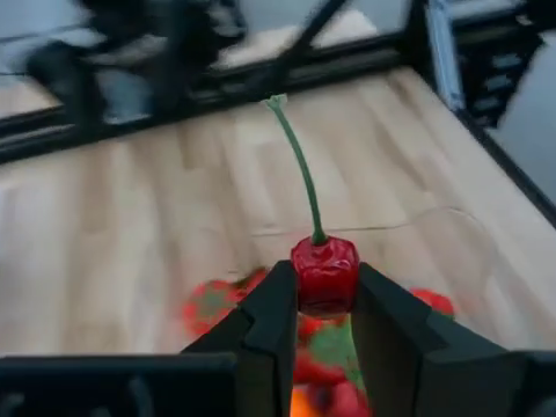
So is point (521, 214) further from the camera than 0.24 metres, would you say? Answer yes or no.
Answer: Yes
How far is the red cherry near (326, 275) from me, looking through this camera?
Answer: Approx. 0.097 metres
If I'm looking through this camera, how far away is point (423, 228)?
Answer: Approx. 0.399 metres
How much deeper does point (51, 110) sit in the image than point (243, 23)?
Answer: Approx. 0.216 metres
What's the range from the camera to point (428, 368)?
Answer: Approx. 0.055 metres
